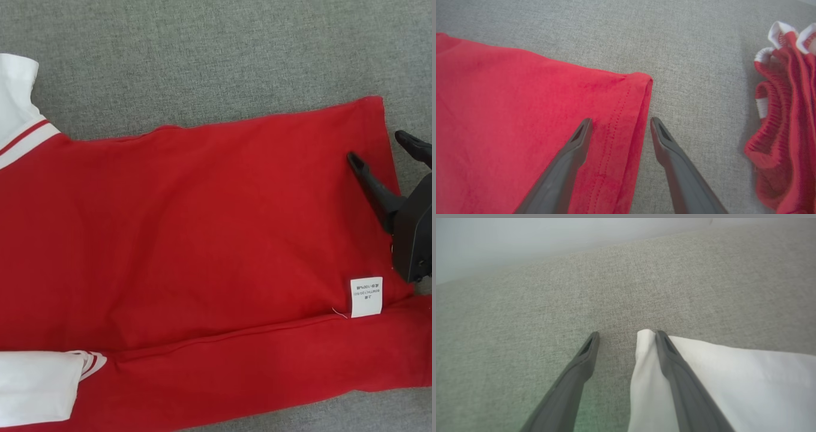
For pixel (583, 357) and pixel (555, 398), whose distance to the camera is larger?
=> Pixel (583, 357).
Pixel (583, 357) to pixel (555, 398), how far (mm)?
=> 27 millimeters.
